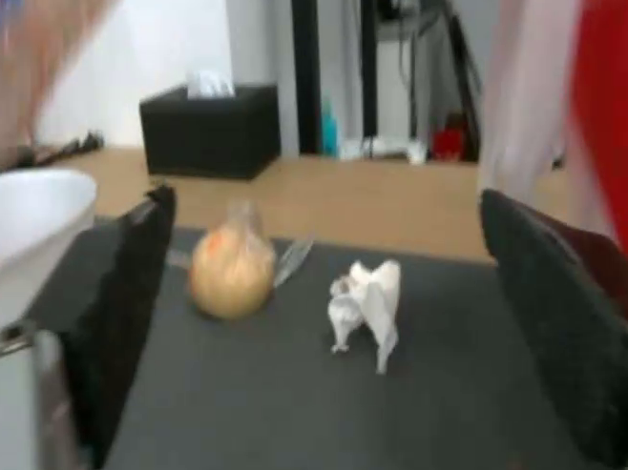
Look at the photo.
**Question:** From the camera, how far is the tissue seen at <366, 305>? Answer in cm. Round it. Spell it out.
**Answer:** Thirty-eight centimetres

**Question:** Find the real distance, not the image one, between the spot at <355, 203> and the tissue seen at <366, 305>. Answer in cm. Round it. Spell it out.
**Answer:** Twenty-six centimetres

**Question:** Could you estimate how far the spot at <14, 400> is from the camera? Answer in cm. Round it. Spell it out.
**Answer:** Seven centimetres

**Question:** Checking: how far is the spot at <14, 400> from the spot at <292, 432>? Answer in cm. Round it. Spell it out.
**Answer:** Twenty-seven centimetres

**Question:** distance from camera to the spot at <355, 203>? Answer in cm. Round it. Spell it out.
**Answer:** Sixty-four centimetres

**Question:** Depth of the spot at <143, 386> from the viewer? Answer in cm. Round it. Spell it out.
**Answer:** Thirty-seven centimetres

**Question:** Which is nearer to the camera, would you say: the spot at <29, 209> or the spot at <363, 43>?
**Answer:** The spot at <29, 209>

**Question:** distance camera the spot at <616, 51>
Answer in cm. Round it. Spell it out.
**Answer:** Sixteen centimetres

